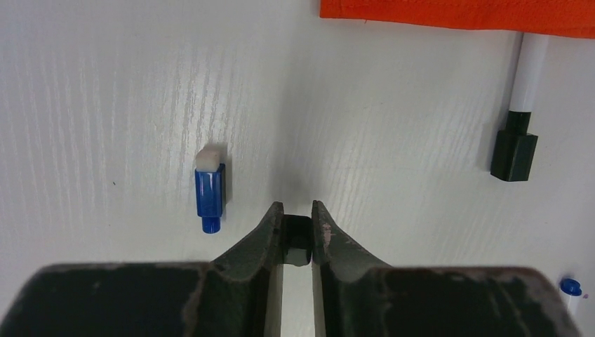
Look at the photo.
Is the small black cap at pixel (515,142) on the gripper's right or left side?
right
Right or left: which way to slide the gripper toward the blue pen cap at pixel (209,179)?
left
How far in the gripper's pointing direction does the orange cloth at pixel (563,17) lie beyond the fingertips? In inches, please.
1.6 in
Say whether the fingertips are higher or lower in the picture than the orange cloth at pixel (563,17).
lower
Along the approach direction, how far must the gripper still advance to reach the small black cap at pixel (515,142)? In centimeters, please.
1.7 cm
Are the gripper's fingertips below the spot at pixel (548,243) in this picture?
no
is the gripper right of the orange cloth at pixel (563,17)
no
